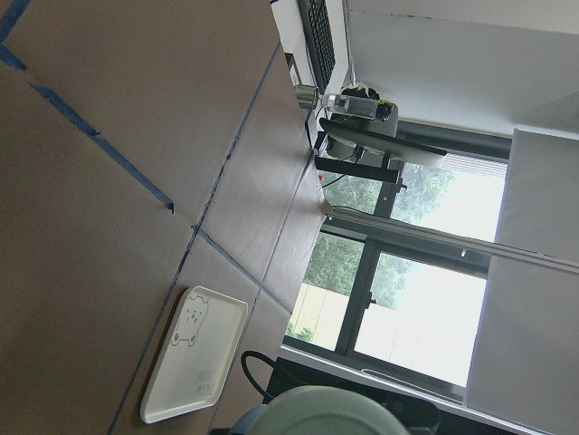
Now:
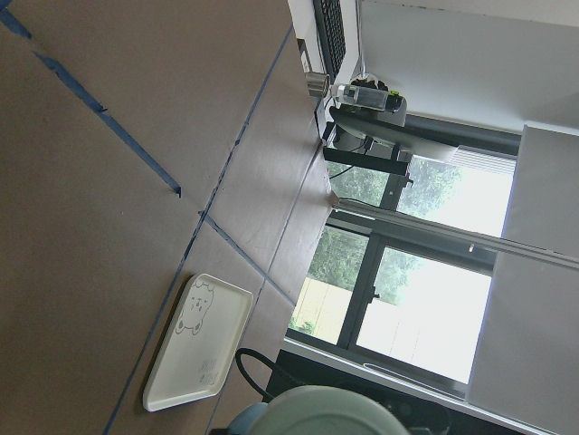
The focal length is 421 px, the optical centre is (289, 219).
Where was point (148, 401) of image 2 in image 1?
[146, 413]
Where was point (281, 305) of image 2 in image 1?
[277, 314]
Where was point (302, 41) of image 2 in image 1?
[291, 55]
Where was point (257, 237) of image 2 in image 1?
[251, 248]
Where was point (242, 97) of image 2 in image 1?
[232, 113]
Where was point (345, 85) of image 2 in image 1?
[335, 95]
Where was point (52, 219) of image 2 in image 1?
[48, 240]
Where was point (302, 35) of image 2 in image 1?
[291, 49]
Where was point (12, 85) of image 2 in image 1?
[8, 115]
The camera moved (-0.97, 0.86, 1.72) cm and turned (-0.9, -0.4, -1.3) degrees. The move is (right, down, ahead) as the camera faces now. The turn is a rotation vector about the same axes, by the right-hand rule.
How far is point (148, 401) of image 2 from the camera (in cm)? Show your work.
In image 1: (146, 413)
Lens distortion: small
Corrected for the turn = (146, 413) rotated by (0.9, 0.4, 1.3) degrees = (146, 401)
Shift in x = 146 - 148 = -2 px, too small to triangulate
Estimated depth ~ 63.5 cm
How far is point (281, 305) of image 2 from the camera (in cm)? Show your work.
In image 1: (277, 314)
Lens distortion: small
Corrected for the turn = (277, 314) rotated by (0.9, 0.4, 1.3) degrees = (278, 307)
Shift in x = 278 - 281 = -3 px, too small to triangulate
Estimated depth ~ 122.6 cm
